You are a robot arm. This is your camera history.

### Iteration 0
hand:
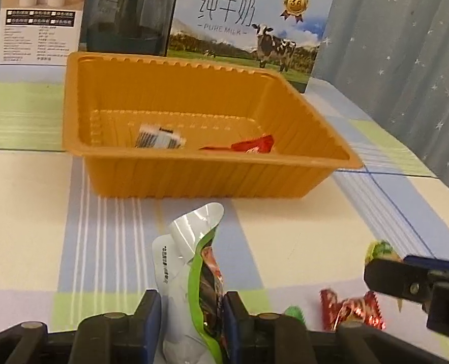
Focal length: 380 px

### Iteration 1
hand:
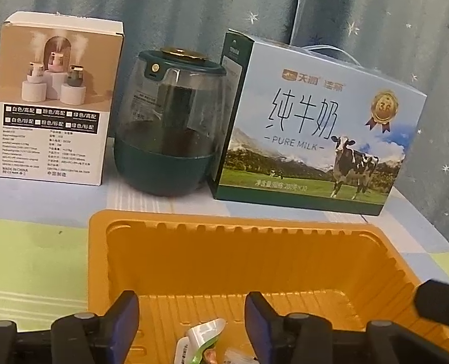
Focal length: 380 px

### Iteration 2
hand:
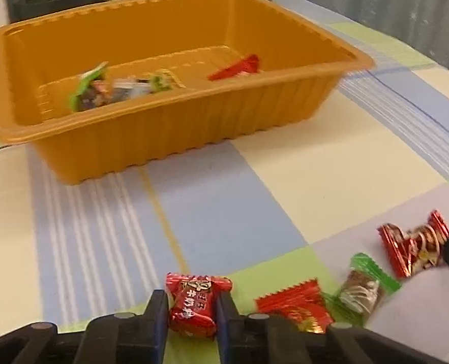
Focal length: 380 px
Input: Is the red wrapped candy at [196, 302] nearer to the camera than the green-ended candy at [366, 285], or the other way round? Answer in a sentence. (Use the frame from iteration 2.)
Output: The red wrapped candy is closer.
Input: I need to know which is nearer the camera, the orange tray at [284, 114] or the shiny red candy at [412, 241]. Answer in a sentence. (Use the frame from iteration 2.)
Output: That would be the shiny red candy.
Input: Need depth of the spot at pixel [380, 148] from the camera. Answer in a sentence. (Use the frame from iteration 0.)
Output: The depth is 22.4 inches.
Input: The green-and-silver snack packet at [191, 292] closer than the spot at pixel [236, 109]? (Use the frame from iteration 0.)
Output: Yes.
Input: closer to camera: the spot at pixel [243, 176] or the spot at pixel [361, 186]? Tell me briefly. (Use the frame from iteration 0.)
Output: Should be the spot at pixel [243, 176].
